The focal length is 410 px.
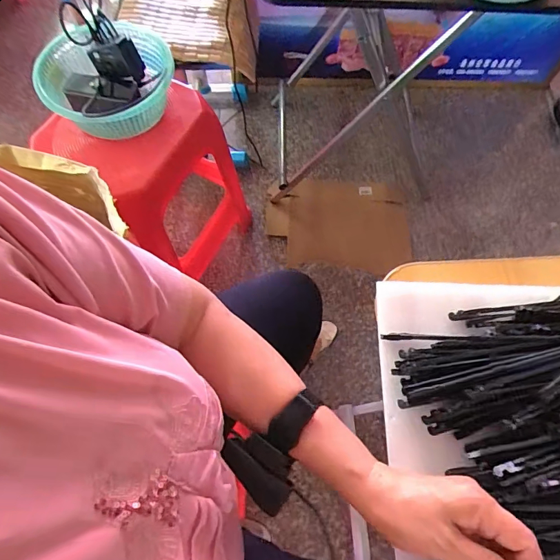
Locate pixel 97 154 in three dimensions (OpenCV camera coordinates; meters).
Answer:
(-0.362, -0.250, 0.813)

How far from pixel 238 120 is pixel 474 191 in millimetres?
835

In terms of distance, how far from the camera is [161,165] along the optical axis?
31.77 inches

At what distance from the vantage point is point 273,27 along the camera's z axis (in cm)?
132.2

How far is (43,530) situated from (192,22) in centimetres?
118.6

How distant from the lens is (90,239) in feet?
0.92

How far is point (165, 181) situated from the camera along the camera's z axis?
33.69 inches

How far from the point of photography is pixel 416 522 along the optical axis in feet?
0.96

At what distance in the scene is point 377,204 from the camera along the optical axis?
1.33m

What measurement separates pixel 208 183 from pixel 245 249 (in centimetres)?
24.7

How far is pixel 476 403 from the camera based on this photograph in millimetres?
345

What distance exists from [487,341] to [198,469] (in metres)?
0.28

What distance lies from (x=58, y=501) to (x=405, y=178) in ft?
5.07

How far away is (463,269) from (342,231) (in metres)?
0.95

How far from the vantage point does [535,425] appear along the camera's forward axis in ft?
1.10

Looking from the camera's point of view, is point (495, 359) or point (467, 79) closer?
point (495, 359)

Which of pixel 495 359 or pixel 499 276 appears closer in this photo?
pixel 495 359

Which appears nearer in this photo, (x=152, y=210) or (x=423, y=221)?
(x=152, y=210)

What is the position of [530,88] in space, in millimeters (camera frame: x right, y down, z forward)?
(933, -714, 1527)

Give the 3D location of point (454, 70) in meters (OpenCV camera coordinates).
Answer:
(0.617, -0.741, 1.444)

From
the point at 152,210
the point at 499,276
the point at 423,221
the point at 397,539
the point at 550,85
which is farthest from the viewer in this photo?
the point at 550,85

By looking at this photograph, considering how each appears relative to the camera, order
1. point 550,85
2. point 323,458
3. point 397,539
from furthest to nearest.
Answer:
1. point 550,85
2. point 323,458
3. point 397,539

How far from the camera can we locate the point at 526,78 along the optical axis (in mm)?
1511
